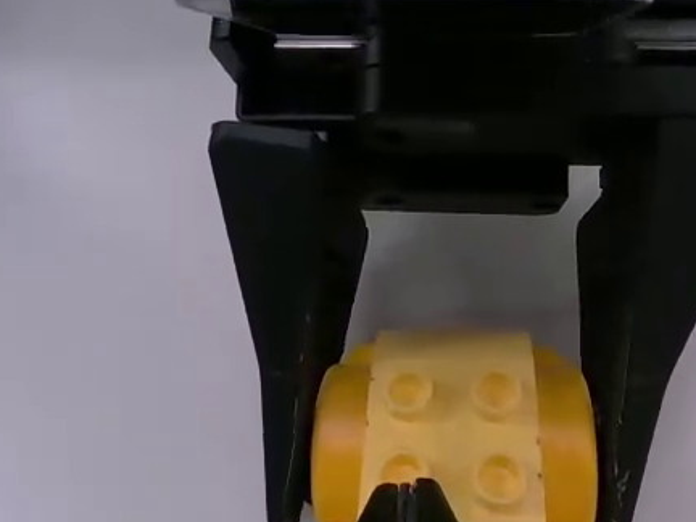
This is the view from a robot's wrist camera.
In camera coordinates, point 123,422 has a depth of 164 mm.
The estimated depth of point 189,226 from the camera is 203 mm.
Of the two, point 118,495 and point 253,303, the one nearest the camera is point 253,303.
